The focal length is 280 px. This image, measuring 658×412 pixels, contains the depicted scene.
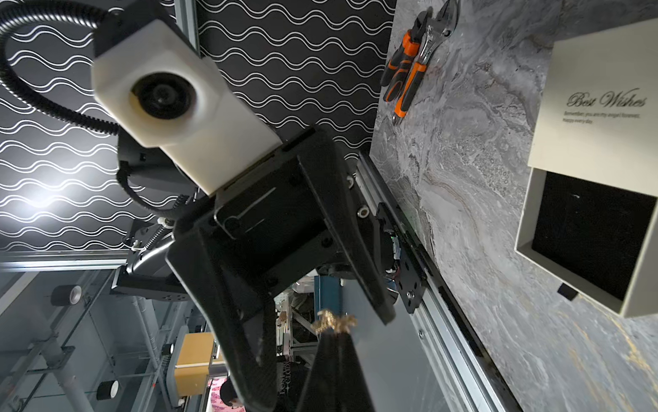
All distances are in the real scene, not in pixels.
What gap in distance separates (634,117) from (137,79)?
9.15 inches

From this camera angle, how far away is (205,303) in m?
0.125

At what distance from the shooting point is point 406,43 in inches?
16.81

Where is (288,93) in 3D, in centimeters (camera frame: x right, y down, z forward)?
(-9.2, -24.1, 63.2)

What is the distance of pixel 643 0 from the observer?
0.516 feet

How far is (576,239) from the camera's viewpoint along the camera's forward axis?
18.6cm

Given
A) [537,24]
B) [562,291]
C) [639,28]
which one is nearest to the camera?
[639,28]

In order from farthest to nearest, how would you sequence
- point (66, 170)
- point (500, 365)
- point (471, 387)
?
point (66, 170) → point (471, 387) → point (500, 365)

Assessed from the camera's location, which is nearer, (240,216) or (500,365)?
(240,216)

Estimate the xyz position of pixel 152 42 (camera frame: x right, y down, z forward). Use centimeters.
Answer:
(-6.6, -5.8, 10.5)

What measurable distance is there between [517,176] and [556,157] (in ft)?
0.255

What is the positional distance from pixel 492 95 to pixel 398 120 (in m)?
0.221

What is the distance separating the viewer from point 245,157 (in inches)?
6.22

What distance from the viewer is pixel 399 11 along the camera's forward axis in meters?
0.496

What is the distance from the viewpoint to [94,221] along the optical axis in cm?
71.6

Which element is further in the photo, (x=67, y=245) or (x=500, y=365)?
(x=67, y=245)

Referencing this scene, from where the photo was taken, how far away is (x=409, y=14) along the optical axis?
455 mm

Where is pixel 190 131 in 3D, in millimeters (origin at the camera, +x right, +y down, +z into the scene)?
(-61, -31, 125)

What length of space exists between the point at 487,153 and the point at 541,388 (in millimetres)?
198

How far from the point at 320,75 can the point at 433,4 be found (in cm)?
29.2

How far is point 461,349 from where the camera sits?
1.098ft

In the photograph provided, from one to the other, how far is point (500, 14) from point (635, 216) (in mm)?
214

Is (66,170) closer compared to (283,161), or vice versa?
(283,161)
